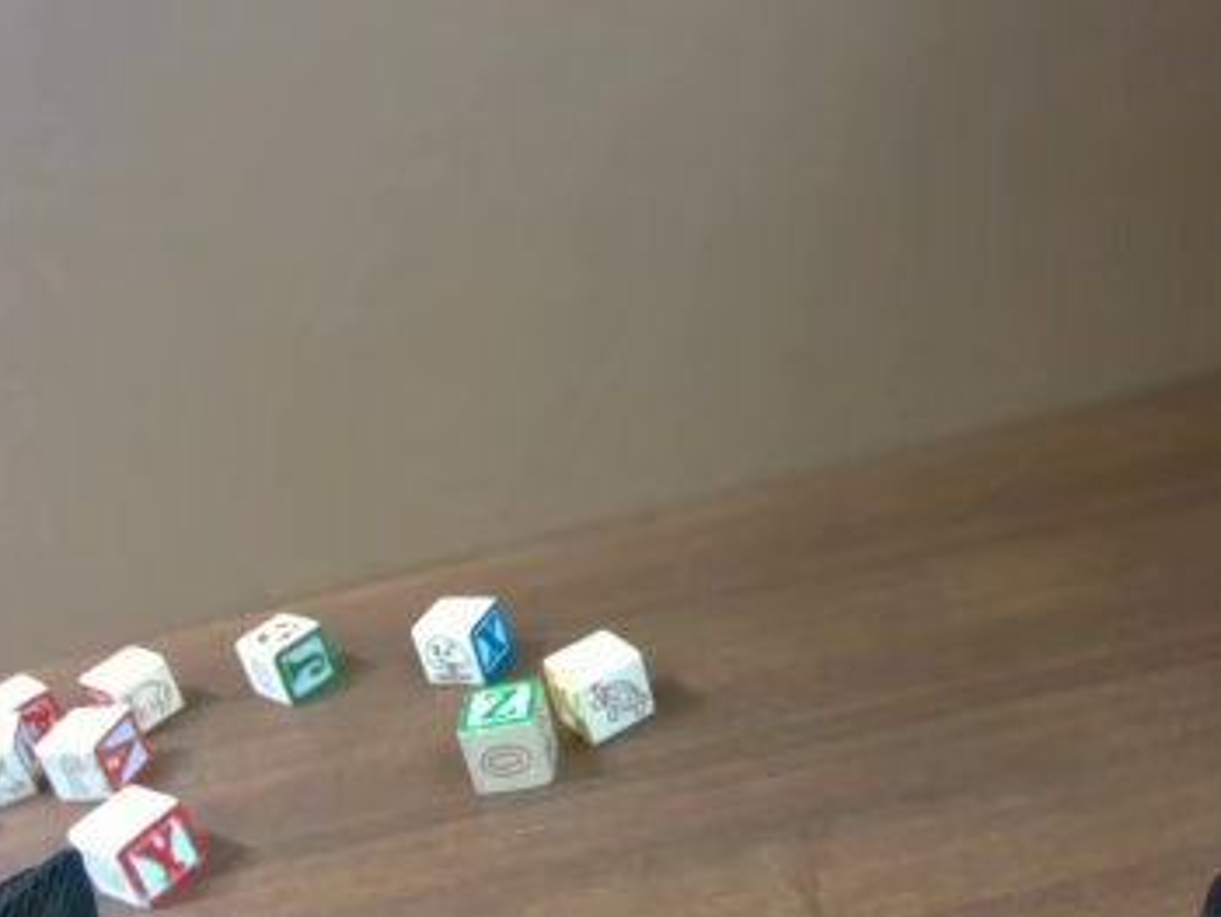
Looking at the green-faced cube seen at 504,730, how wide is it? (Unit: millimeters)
About 36 mm.
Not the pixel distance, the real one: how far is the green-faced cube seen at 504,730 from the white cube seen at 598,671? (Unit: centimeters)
About 4.5 cm.
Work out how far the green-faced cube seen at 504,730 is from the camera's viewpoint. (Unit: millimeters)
About 424 mm.
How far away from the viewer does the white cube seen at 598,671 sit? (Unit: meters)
About 0.445 m.
